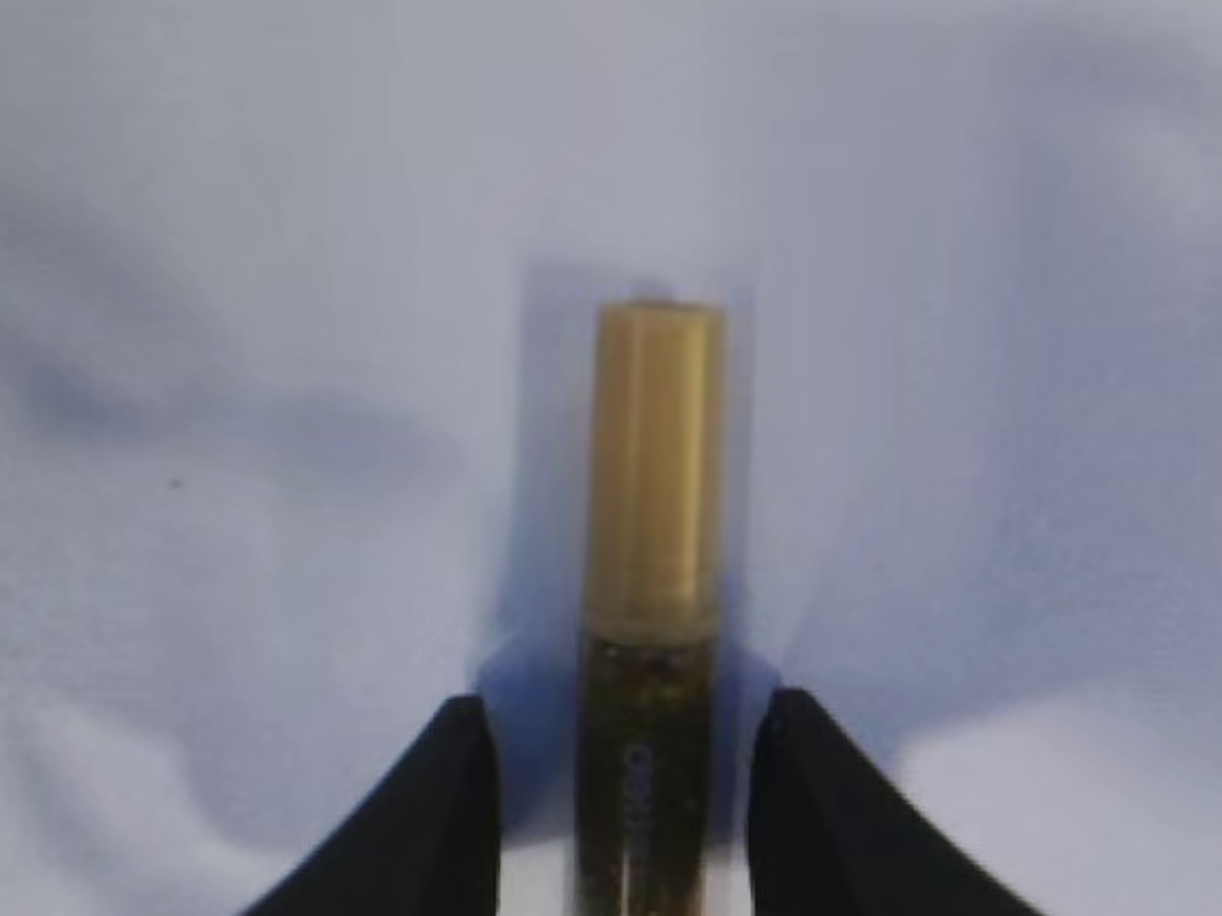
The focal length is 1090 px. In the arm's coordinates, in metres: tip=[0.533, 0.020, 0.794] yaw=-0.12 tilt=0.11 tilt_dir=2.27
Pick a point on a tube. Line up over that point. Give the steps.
Tube: pixel (646, 673)
Going straight down, the gripper lands at: (617, 724)
Gap right in the image ~ 0.004 m
Gap up in the image ~ 0.013 m
Image right, in the arm's axes = (cos(yaw), sin(yaw)) = (cos(-0.12), sin(-0.12)) = (0.993, -0.120)
Image up, in the arm's axes = (-sin(yaw), cos(yaw)) = (0.120, 0.993)
Move = gap right * image right + gap up * image up = 0.004 * (0.993, -0.120) + 0.013 * (0.120, 0.993) = (0.006, 0.012) m
Target = tip + move = (0.533, 0.020) + (0.006, 0.012) = (0.539, 0.032) m
Distance to move = sqrt(0.006**2 + 0.012**2) = 0.013 m
Lined up before the move (within 0.02 m)? 0.013 < 0.02, so yes
